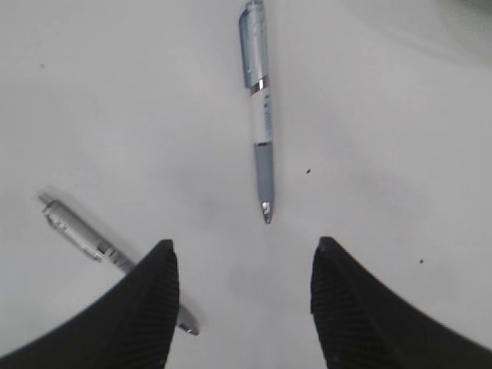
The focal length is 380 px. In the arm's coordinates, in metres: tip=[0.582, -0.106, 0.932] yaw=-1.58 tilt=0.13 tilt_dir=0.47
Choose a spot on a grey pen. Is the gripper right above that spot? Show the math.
Grey pen: at (251, 21)
Where the gripper would land: (252, 148)
Offset right in the image ≈ -0.002 m
Offset up in the image ≈ 0.078 m
Image right, in the arm's axes = (cos(yaw), sin(yaw)) = (cos(-1.58), sin(-1.58)) = (-0.009, -1.000)
Image up, in the arm's axes = (-sin(yaw), cos(yaw)) = (1.000, -0.009)
Move = offset right * image right + offset up * image up = -0.002 * (-0.009, -1.000) + 0.078 * (1.000, -0.009) = (0.078, 0.001) m
New position = tip + move = (0.582, -0.106) + (0.078, 0.001) = (0.660, -0.105) m
Distance to move = sqrt(0.078^2 + 0.001^2) = 0.078 m
Lined up (within 0.02 m)? 0.078 >= 0.02, so no
